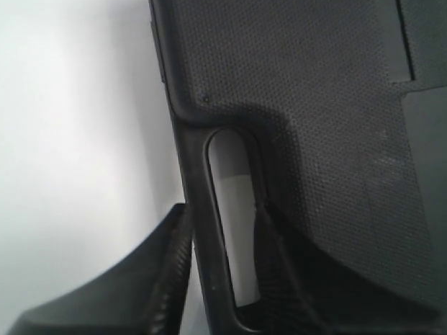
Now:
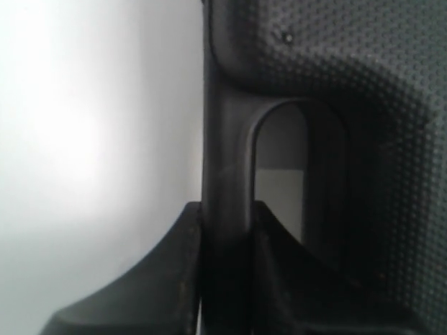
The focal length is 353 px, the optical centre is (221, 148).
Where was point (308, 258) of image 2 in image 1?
on the gripper
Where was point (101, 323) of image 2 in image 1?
on the gripper
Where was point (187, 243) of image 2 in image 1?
on the gripper
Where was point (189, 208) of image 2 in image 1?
on the gripper
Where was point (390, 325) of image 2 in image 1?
on the gripper
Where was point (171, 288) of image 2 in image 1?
on the gripper
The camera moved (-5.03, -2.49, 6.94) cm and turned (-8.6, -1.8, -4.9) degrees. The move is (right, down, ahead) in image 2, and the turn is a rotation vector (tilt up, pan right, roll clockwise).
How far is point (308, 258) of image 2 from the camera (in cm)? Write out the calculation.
Same point in image 1: it moves with the camera, so can't triangulate
Depth ≈ 8.1 cm
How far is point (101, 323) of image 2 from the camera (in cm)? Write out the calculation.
Same point in image 1: it moves with the camera, so can't triangulate
Depth ≈ 5.2 cm
